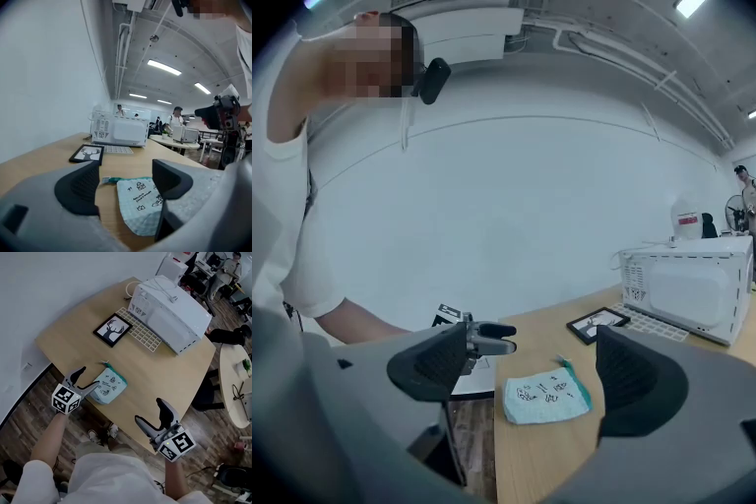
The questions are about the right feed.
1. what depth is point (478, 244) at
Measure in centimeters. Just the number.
93.6
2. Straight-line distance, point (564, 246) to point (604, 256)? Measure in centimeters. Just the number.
32.6
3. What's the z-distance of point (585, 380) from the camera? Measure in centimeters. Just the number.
27.0
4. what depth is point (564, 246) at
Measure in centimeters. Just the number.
92.8
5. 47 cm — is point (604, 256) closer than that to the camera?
no
